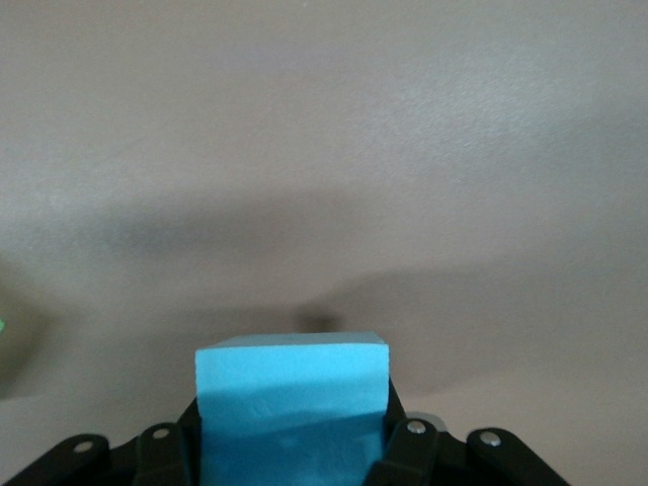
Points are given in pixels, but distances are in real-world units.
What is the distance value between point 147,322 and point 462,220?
0.598ft

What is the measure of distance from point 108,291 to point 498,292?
215 mm

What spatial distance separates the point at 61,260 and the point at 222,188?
99 millimetres

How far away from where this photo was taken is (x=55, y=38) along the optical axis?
195mm

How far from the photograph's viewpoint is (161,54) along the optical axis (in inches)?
7.70

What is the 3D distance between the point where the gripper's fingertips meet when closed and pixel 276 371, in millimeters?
50

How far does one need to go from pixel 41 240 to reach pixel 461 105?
0.235 m

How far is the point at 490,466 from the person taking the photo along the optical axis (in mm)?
96

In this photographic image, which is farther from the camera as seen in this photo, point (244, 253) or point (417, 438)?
point (244, 253)

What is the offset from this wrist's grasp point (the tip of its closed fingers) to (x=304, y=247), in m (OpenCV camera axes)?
(-0.001, -0.058, 0.047)

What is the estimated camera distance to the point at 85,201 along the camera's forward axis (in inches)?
8.20

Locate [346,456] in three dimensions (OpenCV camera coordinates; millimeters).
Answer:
(6, 64, 118)

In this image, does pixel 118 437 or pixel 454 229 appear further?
pixel 118 437

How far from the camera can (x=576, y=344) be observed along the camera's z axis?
0.219 metres

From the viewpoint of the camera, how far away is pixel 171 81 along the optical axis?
0.649 ft

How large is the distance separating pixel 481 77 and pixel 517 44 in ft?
0.077

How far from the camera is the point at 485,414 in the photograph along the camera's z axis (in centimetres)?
22.6

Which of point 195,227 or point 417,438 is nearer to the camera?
point 417,438

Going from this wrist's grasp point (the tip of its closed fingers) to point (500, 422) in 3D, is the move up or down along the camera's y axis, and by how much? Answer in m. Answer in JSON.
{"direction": "down", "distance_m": 0.044}

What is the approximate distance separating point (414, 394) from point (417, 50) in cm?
18.6

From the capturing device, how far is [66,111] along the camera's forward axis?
0.658 ft

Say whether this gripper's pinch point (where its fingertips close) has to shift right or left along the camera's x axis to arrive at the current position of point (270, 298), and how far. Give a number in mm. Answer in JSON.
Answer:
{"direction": "left", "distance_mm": 20}

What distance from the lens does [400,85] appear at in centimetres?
19.7

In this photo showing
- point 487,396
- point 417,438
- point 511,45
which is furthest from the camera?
point 487,396

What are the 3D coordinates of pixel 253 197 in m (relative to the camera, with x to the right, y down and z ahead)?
(-0.038, -0.025, 0.207)

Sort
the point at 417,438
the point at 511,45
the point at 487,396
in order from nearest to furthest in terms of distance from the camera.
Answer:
1. the point at 417,438
2. the point at 511,45
3. the point at 487,396

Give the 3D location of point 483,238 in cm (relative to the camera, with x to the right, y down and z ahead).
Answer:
(8.4, -0.3, 20.9)
